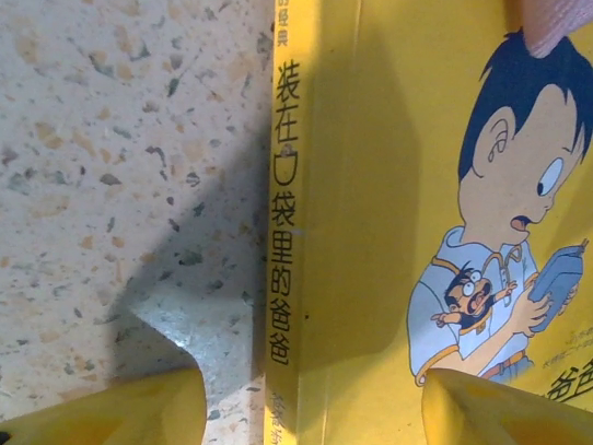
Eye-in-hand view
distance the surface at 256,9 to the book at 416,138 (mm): 38
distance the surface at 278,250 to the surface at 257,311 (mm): 19
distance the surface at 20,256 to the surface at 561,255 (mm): 133
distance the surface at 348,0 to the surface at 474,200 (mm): 53
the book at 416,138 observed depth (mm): 83
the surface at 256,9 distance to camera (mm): 74
